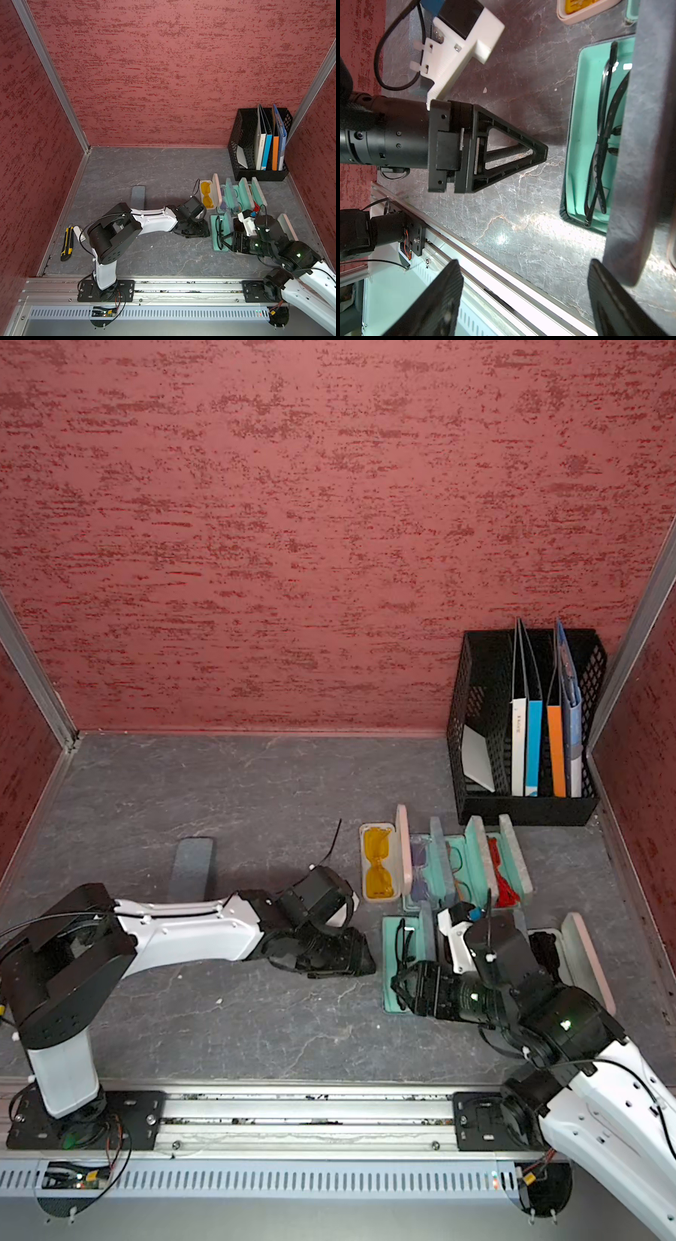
1. In this image, how far are the gripper's fingertips from the lid @ x=644, y=146 in centimeters?
roughly 8 centimeters
